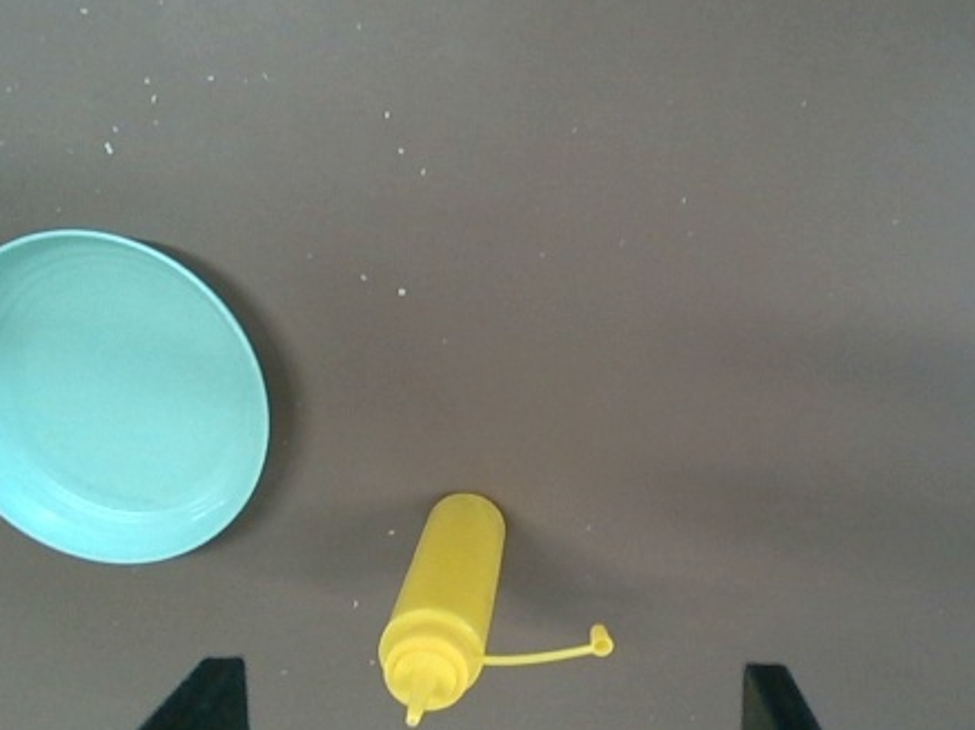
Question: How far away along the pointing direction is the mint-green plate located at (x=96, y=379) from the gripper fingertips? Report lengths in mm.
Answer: 349

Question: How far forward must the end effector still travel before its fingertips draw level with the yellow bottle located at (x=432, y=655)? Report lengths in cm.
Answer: 20.3

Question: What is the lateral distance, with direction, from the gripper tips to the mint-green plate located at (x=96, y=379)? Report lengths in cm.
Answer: 26.0 to the left

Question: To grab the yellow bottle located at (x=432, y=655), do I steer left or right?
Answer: left

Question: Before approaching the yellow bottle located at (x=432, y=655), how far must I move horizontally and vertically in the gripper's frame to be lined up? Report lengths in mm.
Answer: 43 to the left / 88 down

